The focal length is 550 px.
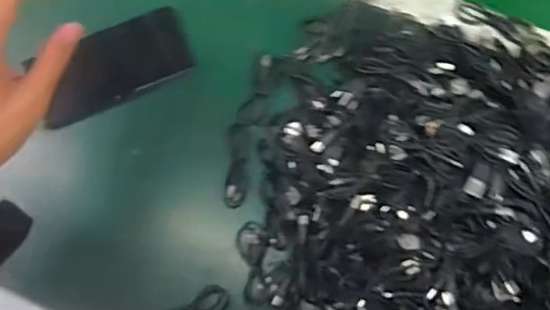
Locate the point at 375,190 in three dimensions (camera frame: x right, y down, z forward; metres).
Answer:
(0.086, 0.030, 0.476)

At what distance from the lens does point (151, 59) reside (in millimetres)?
544

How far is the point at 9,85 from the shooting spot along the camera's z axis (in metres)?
0.349

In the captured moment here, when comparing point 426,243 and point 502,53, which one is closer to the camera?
point 426,243

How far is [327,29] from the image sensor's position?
1.726 feet

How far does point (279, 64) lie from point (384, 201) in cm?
16.5

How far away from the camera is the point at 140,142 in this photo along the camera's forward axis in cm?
57.1

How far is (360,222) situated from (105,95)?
10.60 inches

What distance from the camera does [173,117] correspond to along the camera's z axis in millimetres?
578

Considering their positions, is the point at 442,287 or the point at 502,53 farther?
the point at 502,53

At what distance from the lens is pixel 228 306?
1.663ft

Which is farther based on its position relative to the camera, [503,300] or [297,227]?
[297,227]

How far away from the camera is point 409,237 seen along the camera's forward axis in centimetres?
46.2

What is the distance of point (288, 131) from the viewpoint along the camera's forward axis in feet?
1.686

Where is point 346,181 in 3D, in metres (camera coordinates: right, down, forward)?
(0.062, 0.022, 0.483)

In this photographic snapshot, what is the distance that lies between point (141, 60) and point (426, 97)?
0.273m

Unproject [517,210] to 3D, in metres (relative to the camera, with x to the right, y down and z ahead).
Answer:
(0.193, 0.044, 0.446)

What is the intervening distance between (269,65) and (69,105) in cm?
19.2

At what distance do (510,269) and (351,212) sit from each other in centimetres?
13.5

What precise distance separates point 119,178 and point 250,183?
14.4 centimetres

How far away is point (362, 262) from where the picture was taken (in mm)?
479
